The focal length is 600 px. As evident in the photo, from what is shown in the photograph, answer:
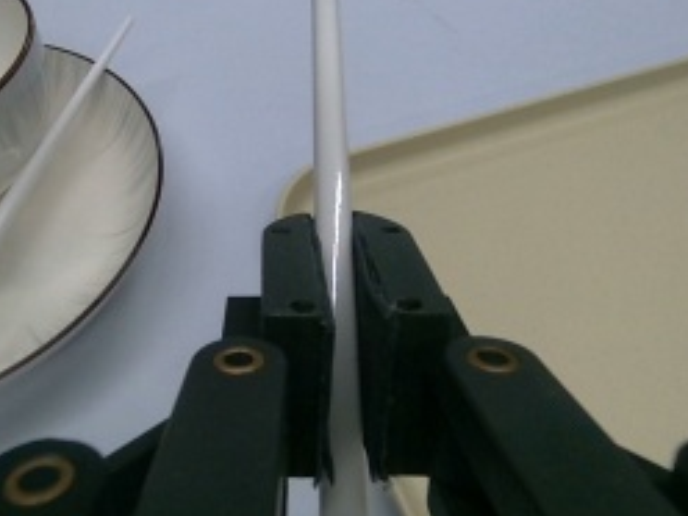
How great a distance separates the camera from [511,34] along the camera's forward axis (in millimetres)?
329

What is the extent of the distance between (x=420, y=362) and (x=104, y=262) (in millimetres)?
167

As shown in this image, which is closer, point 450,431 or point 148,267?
point 450,431

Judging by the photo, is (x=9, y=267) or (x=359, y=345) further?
(x=9, y=267)

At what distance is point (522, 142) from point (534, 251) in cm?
6.0

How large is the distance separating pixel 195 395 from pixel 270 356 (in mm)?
11

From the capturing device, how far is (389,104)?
0.291 metres

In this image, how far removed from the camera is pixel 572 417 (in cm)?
6.4

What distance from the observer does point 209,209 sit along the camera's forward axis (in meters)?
0.246

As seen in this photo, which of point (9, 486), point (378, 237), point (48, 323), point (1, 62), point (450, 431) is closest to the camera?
point (9, 486)

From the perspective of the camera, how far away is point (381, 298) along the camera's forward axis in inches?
3.27

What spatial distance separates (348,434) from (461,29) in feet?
0.954

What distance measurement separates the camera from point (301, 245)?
9.6cm

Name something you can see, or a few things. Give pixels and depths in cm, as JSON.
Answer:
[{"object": "chopstick", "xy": [328, 148], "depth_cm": 11.6}]

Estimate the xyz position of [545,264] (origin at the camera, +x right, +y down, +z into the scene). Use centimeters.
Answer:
(7.5, 0.2, 24.0)

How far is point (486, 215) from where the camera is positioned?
9.93 inches

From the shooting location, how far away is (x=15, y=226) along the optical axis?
225 mm

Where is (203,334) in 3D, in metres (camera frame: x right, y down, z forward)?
(-0.050, 0.027, 0.213)
